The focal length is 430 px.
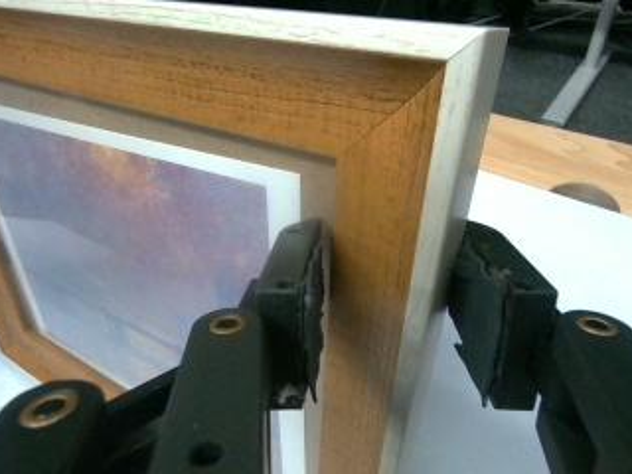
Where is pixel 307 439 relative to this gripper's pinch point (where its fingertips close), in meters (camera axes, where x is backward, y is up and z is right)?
(-0.017, -0.054, -0.018)

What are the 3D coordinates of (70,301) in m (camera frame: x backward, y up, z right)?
(-0.209, -0.030, -0.115)

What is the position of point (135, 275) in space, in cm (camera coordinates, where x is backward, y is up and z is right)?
(-16.9, -1.5, -6.9)

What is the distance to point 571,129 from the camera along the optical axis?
123.7 cm

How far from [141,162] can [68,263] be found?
97mm

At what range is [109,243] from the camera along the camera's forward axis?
17.0cm

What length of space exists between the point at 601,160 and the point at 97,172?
346mm

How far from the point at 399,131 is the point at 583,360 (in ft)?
0.149

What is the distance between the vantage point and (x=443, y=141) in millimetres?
71

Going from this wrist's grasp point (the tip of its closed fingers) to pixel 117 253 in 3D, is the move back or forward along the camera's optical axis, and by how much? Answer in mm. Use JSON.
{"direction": "forward", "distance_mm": 59}

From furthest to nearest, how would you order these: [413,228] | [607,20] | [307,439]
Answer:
[607,20] → [307,439] → [413,228]

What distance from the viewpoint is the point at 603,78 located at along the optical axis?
54.18 inches

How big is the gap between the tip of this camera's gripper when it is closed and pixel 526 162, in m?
0.280

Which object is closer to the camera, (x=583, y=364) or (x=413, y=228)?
(x=583, y=364)

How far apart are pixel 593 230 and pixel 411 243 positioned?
0.786 ft

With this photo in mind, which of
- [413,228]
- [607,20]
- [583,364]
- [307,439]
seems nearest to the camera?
[583,364]

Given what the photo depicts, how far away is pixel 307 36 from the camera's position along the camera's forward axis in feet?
0.256

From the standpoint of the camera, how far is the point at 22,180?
187 millimetres

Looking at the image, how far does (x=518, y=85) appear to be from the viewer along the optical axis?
142.8 cm

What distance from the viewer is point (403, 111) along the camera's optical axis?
7.2 cm

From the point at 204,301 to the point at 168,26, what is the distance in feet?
0.278

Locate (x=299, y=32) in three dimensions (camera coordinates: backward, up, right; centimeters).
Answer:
(-8.0, 3.8, -0.3)

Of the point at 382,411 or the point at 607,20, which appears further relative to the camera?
the point at 607,20

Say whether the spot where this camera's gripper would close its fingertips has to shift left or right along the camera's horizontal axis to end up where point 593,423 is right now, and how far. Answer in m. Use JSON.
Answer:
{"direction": "right", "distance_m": 0.019}

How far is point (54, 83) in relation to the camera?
0.137m

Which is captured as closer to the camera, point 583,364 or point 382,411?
point 583,364

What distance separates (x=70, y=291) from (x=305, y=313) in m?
0.173
